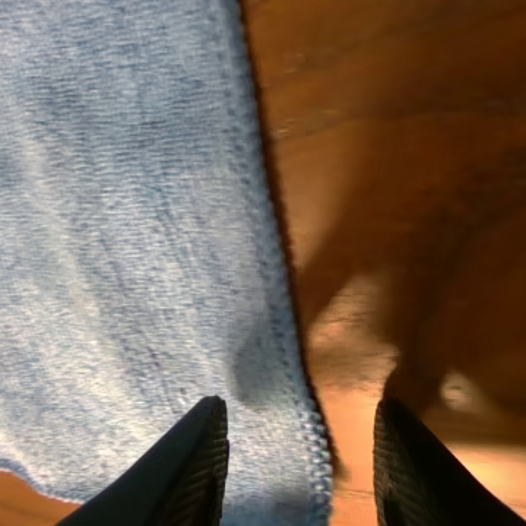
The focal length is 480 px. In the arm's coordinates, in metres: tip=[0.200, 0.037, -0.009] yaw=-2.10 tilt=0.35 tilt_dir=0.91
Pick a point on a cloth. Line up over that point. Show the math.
Cloth: pixel (63, 285)
Going straight down, the gripper lands at: (307, 419)
Gap right in the image ~ -0.059 m
Gap up in the image ~ 0.021 m
Image right, in the arm's axes = (cos(yaw), sin(yaw)) = (cos(-2.10), sin(-2.10)) = (-0.505, -0.863)
Image up, in the arm's axes = (-sin(yaw), cos(yaw)) = (0.863, -0.505)
Move = gap right * image right + gap up * image up = -0.059 * (-0.505, -0.863) + 0.021 * (0.863, -0.505) = (0.048, 0.040) m
Target = tip + move = (0.200, 0.037) + (0.048, 0.040) = (0.248, 0.077) m
Distance to move = sqrt(0.048**2 + 0.040**2) = 0.062 m
Lined up before moving (within 0.02 m)? 0.062 >= 0.02, so no
